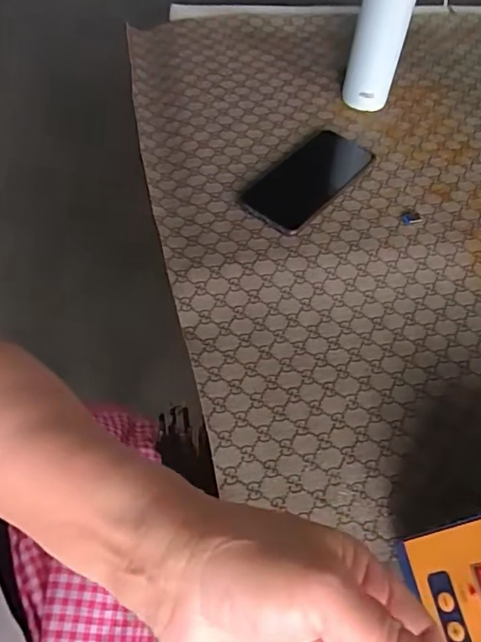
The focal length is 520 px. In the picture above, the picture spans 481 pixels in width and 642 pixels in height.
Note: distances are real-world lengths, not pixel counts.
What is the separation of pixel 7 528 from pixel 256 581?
0.267 metres

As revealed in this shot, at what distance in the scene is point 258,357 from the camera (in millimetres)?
441

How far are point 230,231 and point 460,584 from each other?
331mm

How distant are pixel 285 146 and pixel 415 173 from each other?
0.474 feet

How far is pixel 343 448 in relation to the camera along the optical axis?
40.6cm

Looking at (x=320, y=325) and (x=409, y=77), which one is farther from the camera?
(x=409, y=77)

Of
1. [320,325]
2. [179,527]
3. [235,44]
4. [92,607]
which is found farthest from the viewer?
[235,44]

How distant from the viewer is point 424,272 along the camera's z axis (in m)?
0.481

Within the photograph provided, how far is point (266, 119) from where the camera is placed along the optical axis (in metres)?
0.572

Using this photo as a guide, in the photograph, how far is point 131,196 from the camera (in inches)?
37.04

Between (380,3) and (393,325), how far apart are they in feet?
1.047

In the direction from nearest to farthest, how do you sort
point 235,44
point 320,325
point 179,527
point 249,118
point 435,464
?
point 179,527, point 435,464, point 320,325, point 249,118, point 235,44

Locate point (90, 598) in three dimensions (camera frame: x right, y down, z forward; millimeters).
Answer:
(-100, 185, 364)

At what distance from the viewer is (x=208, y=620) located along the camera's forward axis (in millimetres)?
187

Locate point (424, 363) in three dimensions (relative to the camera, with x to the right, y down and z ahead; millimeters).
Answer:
(160, 36, 442)

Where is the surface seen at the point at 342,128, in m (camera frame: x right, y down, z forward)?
(0.116, -0.219, 0.568)

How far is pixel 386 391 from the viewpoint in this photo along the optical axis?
1.407ft

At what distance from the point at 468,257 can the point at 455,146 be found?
0.162 meters

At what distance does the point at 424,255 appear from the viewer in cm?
48.7

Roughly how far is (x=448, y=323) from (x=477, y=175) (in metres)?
0.194

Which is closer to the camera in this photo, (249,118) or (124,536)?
(124,536)

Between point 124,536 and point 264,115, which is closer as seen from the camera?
point 124,536

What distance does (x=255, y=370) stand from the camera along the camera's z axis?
435 millimetres
